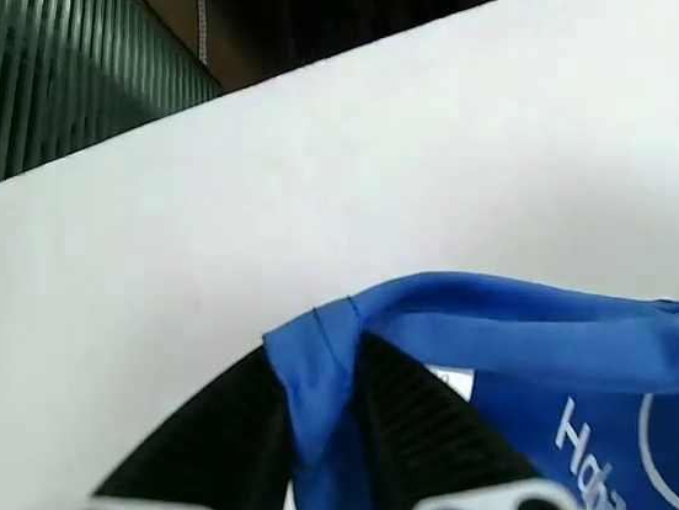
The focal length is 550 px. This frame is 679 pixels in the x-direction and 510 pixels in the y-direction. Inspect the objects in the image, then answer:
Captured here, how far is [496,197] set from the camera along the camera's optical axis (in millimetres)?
351

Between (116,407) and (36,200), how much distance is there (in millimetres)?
225

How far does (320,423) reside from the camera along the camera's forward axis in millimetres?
115

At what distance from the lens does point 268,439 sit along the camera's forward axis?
0.096 m

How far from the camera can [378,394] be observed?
10.8cm

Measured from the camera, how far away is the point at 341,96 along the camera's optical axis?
0.425 meters

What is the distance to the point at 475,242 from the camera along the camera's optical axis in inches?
13.55

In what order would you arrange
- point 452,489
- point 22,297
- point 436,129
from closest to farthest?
point 452,489 < point 436,129 < point 22,297

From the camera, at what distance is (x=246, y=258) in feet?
1.314

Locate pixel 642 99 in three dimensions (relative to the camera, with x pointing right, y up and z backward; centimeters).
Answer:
(18.8, 9.7, -34.0)

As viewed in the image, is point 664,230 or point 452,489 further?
point 664,230

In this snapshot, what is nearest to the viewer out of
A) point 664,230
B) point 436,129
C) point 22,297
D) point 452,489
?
point 452,489

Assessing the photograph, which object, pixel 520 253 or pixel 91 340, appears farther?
pixel 91 340

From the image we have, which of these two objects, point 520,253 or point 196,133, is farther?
point 196,133

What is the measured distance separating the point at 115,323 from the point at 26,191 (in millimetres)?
188

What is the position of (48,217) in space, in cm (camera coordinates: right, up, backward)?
(-25.1, 3.2, -49.3)

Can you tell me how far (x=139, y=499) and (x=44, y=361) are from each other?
1.313ft

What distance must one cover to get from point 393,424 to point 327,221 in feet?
0.966

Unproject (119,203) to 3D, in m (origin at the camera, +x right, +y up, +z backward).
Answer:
(-0.181, 0.042, -0.468)

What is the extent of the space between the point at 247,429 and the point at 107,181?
43.8 cm

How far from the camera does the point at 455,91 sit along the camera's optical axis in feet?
1.281

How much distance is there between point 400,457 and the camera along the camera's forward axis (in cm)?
9.1

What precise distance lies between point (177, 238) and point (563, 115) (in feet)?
0.950
